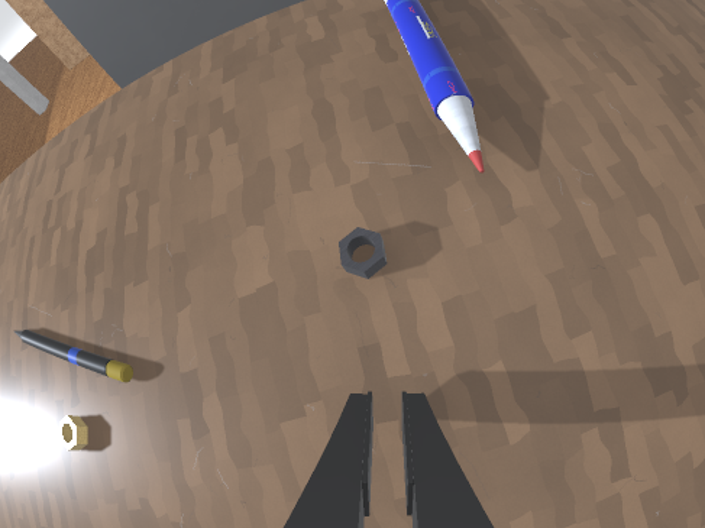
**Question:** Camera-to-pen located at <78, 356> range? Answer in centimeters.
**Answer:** 15.9 centimeters

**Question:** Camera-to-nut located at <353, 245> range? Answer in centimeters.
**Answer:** 14.9 centimeters

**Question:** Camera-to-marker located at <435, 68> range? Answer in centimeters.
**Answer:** 15.5 centimeters

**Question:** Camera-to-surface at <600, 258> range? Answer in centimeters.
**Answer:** 12.8 centimeters

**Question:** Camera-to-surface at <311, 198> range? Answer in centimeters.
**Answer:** 16.5 centimeters

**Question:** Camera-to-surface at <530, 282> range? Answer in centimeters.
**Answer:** 13.2 centimeters

